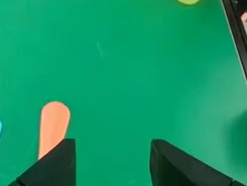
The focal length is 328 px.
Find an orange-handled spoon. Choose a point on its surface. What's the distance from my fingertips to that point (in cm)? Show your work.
Where the fingertips would meet: pixel (114, 154), depth ≈ 11.0 cm
Orange-handled spoon: pixel (53, 126), depth ≈ 24.6 cm
Ahead = object depth - fingertip depth = 24.6 - 11.0 = 13.6 cm
Right of the fingertips ≈ -3.4 cm
Down from the fingertips ≈ 0.3 cm
Straight-line distance = √(ahead² + right² + down²) = √(13.6² + (-3.4)² + 0.3²) = 14.0 cm
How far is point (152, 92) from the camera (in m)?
0.295
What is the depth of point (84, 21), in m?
0.318
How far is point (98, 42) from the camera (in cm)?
30.9
